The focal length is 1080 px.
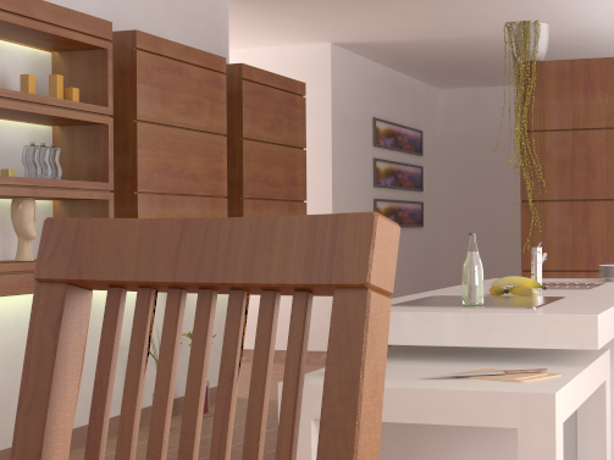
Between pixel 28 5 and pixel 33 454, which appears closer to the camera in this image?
pixel 33 454

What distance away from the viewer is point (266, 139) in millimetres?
6505

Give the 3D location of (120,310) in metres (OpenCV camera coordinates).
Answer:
(-0.15, 0.07, 0.92)

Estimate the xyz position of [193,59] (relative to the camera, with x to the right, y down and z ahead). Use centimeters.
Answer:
(-58, -89, 571)

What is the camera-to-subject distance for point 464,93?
1108cm

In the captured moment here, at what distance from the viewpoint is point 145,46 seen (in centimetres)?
529

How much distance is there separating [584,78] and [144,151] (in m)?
2.48

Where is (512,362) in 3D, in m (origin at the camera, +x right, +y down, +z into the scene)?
(0.61, 0.40, 3.18)

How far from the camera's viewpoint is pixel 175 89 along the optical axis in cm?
553

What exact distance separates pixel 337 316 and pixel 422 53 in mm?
8288

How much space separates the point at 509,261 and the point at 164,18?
18.8ft

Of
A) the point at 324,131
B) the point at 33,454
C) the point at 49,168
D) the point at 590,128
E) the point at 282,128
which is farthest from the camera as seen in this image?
the point at 324,131

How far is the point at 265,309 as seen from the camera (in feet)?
2.75

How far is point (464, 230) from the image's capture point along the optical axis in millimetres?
11084

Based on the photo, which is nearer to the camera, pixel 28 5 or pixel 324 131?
pixel 28 5

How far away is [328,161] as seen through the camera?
844cm

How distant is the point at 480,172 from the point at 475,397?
8.53 metres

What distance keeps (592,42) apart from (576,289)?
456cm

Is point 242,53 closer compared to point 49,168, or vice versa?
point 49,168

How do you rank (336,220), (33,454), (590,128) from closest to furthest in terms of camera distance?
(336,220), (33,454), (590,128)

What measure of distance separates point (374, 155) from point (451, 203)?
81.4 inches

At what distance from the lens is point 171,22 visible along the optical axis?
6.24 metres

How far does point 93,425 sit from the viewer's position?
2.98 feet
